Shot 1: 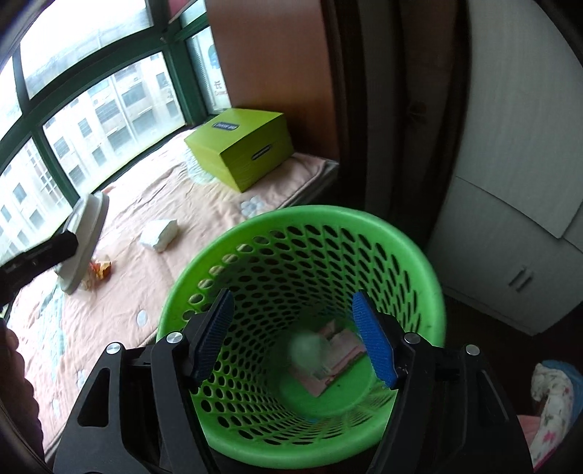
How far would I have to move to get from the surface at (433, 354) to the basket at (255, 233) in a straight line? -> 250 millimetres
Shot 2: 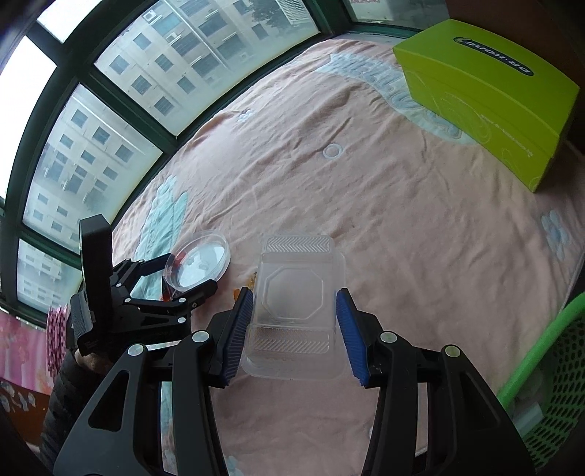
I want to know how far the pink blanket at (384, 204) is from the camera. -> 204 millimetres
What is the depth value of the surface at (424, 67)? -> 160 millimetres
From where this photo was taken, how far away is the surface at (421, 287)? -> 158 millimetres
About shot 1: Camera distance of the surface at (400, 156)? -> 615 millimetres
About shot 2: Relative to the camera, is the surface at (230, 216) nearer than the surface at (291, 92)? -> yes
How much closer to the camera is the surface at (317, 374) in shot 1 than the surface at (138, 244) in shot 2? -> 117 millimetres
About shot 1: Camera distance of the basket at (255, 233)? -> 286 millimetres
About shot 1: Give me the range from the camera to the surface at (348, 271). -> 293 millimetres
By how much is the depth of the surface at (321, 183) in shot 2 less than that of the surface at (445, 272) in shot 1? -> 397 millimetres
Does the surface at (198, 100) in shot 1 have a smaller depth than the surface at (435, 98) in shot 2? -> no
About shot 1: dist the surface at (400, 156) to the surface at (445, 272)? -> 427 millimetres
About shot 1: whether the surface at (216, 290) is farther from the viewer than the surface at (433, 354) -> yes
